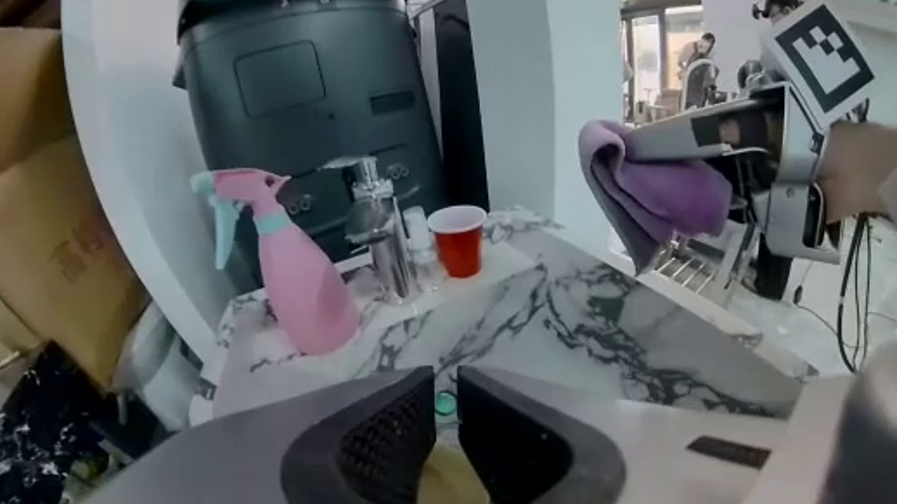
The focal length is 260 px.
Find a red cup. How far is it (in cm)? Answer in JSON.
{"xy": [458, 238], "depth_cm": 30.2}
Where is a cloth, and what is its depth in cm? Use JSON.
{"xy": [660, 182], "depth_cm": 15.3}
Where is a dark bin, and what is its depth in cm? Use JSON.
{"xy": [314, 84], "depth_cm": 42.7}
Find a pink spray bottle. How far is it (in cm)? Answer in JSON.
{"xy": [302, 279], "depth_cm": 22.2}
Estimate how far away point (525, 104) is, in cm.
43.3
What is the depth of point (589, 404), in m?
0.07
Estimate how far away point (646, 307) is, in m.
0.22
